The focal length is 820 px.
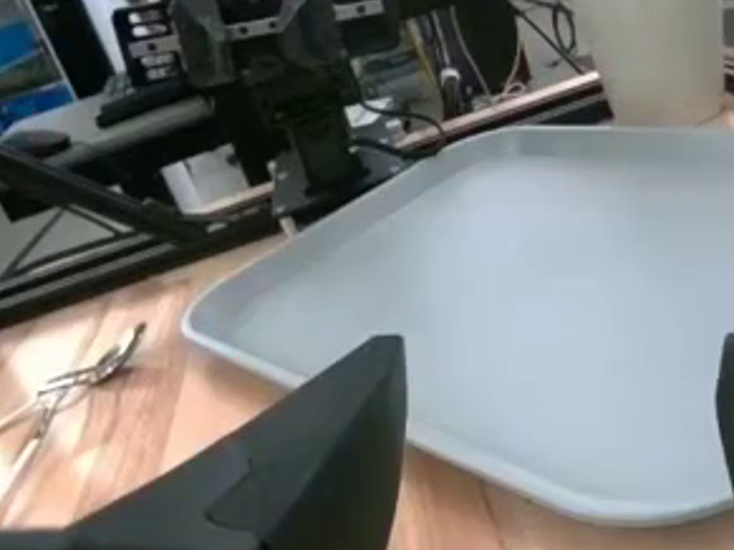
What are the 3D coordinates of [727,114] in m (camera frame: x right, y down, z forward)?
(0.310, -0.137, 0.664)

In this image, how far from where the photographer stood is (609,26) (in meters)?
0.65

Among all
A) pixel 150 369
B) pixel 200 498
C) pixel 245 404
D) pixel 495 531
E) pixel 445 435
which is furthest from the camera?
pixel 150 369

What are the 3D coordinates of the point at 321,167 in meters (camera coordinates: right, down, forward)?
(-0.038, -0.097, 0.752)

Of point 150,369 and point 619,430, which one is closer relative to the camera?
point 619,430

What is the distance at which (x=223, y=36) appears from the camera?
53.2cm

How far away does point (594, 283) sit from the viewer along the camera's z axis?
48.1cm

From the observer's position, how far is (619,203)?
0.57 m

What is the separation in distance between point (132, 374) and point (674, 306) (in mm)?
370

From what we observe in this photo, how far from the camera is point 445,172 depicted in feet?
2.43

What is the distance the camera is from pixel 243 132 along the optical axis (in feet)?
3.85

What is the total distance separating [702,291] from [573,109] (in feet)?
1.29

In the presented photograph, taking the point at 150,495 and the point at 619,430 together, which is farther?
the point at 619,430

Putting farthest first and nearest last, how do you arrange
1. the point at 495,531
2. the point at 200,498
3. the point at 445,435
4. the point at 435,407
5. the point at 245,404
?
the point at 245,404, the point at 435,407, the point at 445,435, the point at 495,531, the point at 200,498

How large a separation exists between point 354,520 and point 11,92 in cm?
407.7

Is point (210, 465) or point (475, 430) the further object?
point (475, 430)

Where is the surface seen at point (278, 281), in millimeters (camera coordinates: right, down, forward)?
(-65, 4, 651)

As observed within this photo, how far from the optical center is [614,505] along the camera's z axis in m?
0.29

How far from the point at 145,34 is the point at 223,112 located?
2.013ft

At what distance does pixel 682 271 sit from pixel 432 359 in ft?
0.50

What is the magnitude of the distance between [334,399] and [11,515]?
17.87 inches

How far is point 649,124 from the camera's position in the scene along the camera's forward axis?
68.6cm

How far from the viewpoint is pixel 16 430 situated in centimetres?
58.3
